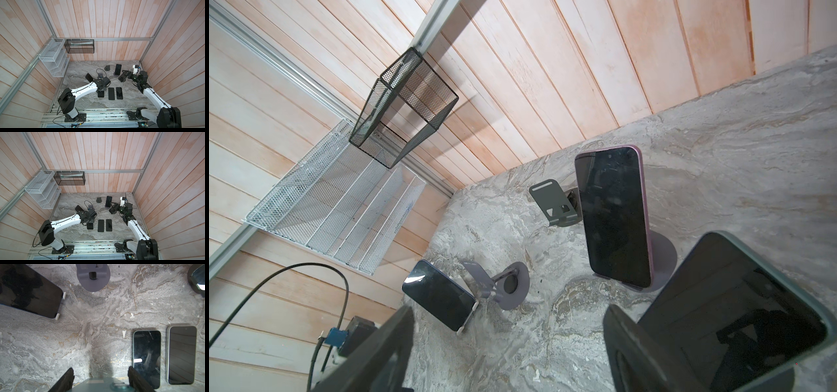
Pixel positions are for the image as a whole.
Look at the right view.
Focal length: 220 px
How much more distant from the viewpoint is the purple phone seen at (613, 218) than the dark-cased phone seen at (736, 312), in metres?

It's 0.10 meters deeper.

What distance separates the purple stand seen at (665, 261) from the camera, in metres?

Looks like 0.27 meters.

What's the depth of the point at (676, 161) in this frame, in metres?

It's about 0.34 meters away.

